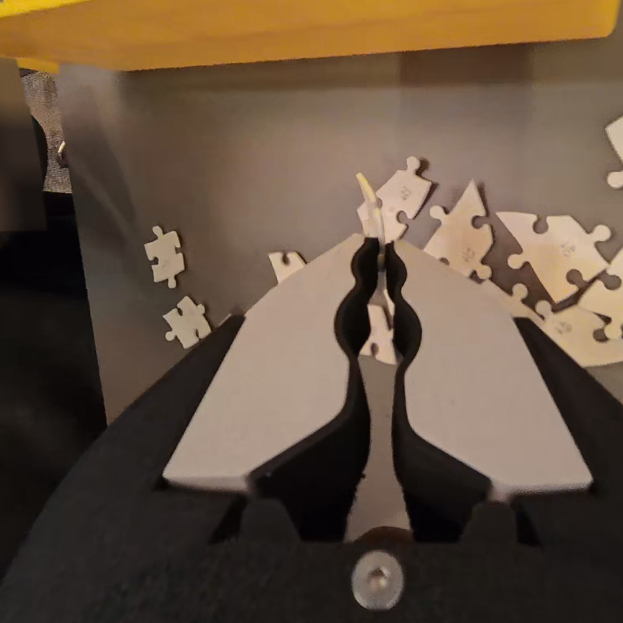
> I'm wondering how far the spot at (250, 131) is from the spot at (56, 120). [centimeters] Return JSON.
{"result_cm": 170.6}
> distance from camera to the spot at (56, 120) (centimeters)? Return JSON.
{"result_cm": 160.8}
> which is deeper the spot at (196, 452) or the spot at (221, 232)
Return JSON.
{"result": "spot at (221, 232)"}
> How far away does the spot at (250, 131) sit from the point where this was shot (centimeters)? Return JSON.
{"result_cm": 22.6}
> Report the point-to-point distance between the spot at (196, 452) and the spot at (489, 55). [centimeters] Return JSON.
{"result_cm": 16.4}
